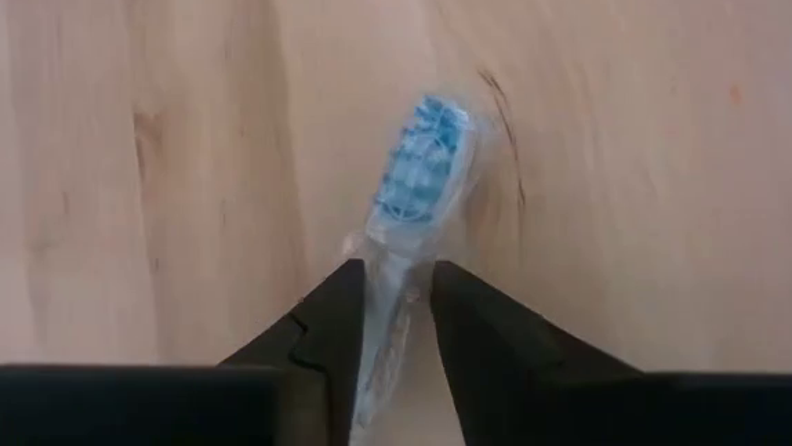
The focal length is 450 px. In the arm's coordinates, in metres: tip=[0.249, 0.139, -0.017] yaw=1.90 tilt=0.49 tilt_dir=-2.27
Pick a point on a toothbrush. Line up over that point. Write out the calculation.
Toothbrush: pixel (414, 176)
Where the gripper would land: (409, 276)
Gap right in the picture ~ 0.005 m
Gap up in the picture ~ 0.023 m
Picture right, in the arm's axes = (cos(yaw), sin(yaw)) = (cos(1.90), sin(1.90)) = (-0.323, 0.946)
Picture up, in the arm's axes = (-sin(yaw), cos(yaw)) = (-0.946, -0.323)
Move = gap right * picture right + gap up * picture up = 0.005 * (-0.323, 0.946) + 0.023 * (-0.946, -0.323) = (-0.023, -0.003) m
Target = tip + move = (0.249, 0.139) + (-0.023, -0.003) = (0.226, 0.136) m
Length of the move = sqrt((-0.023)**2 + (-0.003)**2) = 0.023 m
Lined up to begin with (within 0.02 m)? 0.023 >= 0.02, so no
